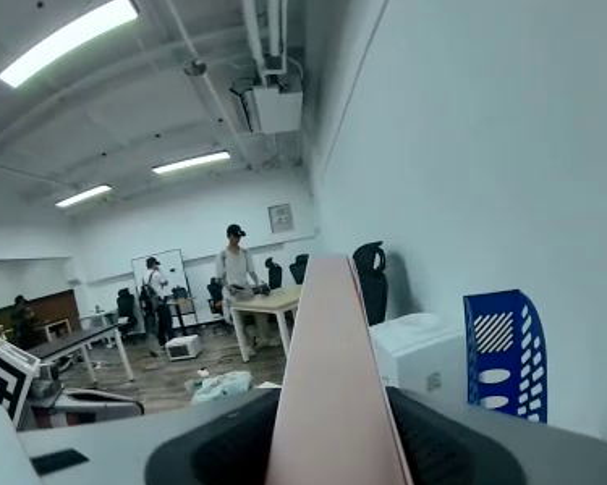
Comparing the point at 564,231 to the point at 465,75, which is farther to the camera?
the point at 465,75

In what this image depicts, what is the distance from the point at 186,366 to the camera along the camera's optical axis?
123.04 inches

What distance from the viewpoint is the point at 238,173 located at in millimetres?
4928

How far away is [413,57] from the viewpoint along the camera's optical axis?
72.1cm

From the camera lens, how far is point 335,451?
2.28 inches

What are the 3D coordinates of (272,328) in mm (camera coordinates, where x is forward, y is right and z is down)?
(3184, -434, 1161)

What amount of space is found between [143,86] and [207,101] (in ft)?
2.824

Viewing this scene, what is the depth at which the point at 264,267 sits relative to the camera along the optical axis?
4922 millimetres

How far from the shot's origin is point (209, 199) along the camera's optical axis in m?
4.933

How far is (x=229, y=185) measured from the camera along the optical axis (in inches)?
194.10

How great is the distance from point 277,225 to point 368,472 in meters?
4.927

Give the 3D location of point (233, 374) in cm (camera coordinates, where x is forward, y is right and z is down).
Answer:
(62.9, -20.6, 36.7)

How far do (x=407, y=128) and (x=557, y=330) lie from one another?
86.3 centimetres

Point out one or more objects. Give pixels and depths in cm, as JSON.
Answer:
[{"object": "folder", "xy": [327, 472], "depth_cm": 5.2}, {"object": "file holder", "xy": [504, 353], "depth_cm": 27.0}]

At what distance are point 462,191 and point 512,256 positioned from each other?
0.251 metres

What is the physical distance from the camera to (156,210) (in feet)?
16.233

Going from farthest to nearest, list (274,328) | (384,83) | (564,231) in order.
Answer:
(274,328)
(384,83)
(564,231)

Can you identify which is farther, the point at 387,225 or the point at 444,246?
the point at 387,225
